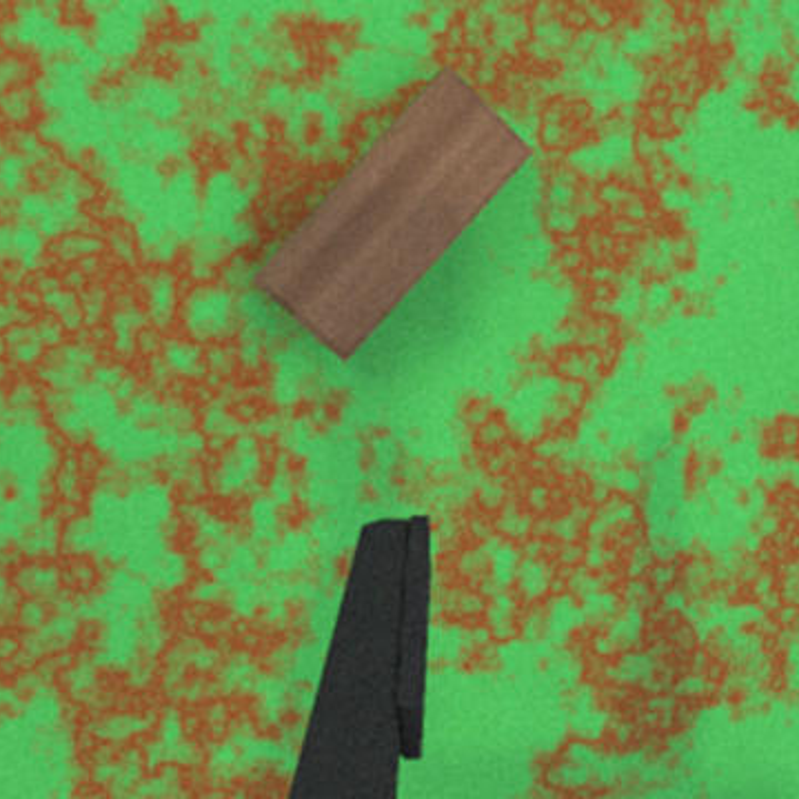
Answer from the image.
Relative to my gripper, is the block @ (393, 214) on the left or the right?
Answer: Left
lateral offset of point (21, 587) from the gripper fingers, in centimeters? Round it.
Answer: Left: 10 cm
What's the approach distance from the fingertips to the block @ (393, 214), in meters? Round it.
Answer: 0.08 m
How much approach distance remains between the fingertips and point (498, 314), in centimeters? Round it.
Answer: 8 cm
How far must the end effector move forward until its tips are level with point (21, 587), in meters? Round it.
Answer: 0.04 m
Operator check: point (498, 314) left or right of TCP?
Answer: Left
